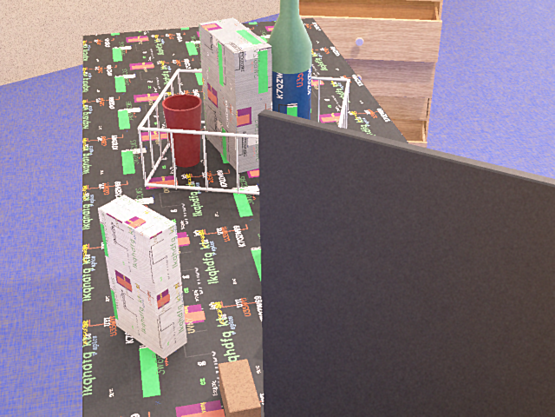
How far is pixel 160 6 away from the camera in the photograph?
4.282 metres

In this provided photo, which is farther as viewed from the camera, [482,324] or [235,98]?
[235,98]

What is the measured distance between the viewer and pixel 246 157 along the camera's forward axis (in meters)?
1.264

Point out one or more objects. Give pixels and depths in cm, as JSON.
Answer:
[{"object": "box", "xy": [234, 88], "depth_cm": 119.2}]

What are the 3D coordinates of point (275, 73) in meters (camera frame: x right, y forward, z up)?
(-0.004, 1.254, 0.223)

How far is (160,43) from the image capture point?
1.784m

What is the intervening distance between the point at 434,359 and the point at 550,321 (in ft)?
0.282

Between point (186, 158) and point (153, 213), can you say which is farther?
point (186, 158)

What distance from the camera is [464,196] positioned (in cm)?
42.5

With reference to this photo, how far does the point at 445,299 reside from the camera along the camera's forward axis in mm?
466

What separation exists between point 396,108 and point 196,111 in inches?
67.44

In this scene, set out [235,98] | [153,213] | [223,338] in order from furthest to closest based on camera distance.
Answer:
1. [235,98]
2. [223,338]
3. [153,213]

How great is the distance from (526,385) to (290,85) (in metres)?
0.860

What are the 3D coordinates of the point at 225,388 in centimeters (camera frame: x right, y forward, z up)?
(-5.5, 81.2, -19.2)

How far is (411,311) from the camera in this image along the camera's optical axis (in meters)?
0.484

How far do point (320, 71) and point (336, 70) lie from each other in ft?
0.118

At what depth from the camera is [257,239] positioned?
1113mm

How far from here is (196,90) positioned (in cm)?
155.5
